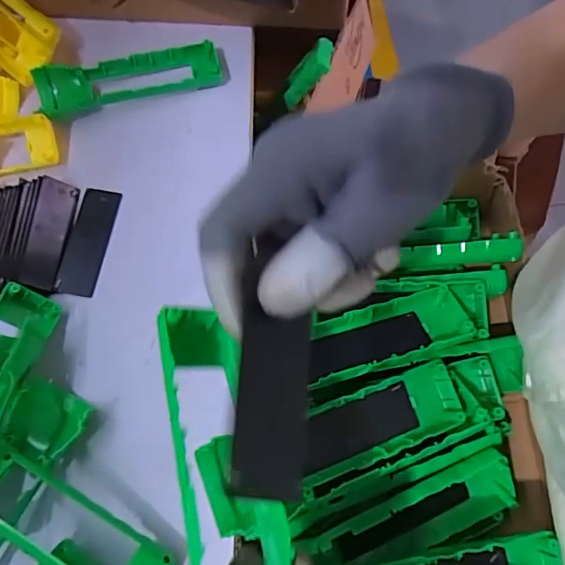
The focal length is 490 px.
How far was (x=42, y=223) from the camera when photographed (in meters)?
0.384

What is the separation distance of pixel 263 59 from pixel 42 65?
23.4 cm

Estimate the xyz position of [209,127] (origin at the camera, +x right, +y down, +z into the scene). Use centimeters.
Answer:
(-6.5, -13.8, 43.7)

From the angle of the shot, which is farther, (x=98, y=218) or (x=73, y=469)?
(x=98, y=218)

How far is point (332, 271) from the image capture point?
0.172 meters

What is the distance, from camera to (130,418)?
13.60 inches

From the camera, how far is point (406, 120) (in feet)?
0.620

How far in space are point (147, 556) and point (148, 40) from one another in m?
0.439

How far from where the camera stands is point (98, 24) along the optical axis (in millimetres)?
461

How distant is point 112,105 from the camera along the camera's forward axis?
41.2cm

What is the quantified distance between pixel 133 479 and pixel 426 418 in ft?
0.658

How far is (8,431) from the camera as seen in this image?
1.050 feet

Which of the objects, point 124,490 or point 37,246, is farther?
point 37,246

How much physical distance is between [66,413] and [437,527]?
0.262 metres

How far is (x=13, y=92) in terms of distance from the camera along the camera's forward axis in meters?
0.424

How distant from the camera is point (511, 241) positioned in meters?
0.347

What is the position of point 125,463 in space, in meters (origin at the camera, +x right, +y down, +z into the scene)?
(-0.108, 0.124, 0.336)

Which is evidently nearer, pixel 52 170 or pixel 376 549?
pixel 376 549

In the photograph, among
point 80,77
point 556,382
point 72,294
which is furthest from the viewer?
point 80,77

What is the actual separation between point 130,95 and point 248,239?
0.304 m

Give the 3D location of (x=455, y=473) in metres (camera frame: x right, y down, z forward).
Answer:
(0.107, 0.118, 0.301)

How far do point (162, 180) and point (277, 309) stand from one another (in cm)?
28.0

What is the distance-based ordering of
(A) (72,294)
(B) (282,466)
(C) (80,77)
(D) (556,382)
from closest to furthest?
1. (D) (556,382)
2. (B) (282,466)
3. (A) (72,294)
4. (C) (80,77)
